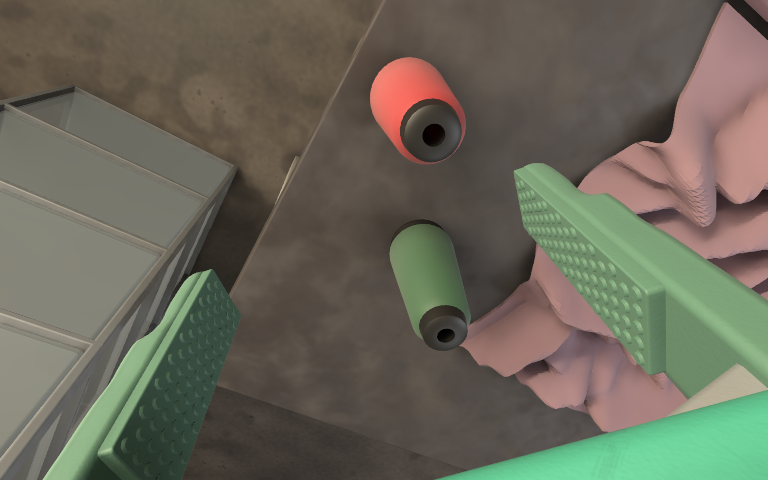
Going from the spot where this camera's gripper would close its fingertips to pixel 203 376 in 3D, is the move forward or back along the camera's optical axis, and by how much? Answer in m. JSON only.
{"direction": "back", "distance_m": 0.025}

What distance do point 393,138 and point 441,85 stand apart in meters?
0.041

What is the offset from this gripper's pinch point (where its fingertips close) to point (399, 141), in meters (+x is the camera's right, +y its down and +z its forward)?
(0.014, -0.056, 0.086)

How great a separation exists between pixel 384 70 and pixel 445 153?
0.108 metres

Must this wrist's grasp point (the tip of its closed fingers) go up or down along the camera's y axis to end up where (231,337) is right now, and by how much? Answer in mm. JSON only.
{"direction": "down", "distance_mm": 30}

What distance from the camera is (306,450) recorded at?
1.567 metres

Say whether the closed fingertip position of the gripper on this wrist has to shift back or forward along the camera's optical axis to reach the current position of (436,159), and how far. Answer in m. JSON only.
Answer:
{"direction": "forward", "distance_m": 0.080}

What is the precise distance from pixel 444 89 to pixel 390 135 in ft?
0.125

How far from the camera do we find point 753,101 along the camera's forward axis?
1.141 feet

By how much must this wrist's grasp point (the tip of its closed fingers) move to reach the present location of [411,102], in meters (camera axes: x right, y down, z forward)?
(0.020, -0.075, 0.077)

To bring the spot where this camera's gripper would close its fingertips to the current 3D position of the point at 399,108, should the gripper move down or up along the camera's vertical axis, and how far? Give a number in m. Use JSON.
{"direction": "up", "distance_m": 0.073}

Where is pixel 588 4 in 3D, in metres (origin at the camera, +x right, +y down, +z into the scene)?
(0.149, -0.171, 0.310)

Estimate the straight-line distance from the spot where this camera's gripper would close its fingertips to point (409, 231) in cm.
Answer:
21.7

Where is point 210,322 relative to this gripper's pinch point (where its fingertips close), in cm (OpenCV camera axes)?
(-4.9, 2.3, -1.4)

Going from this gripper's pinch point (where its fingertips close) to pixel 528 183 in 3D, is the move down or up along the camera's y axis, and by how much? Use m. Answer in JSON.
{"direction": "up", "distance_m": 0.019}

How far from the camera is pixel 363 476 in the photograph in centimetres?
165.9

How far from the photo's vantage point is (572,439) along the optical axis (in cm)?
53.7

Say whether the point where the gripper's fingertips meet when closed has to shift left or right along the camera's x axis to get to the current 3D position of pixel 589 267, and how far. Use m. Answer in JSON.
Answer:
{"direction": "right", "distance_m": 0.052}

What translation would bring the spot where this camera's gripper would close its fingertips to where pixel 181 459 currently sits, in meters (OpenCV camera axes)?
(-0.043, 0.049, -0.045)

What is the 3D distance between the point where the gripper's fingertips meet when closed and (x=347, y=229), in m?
0.236
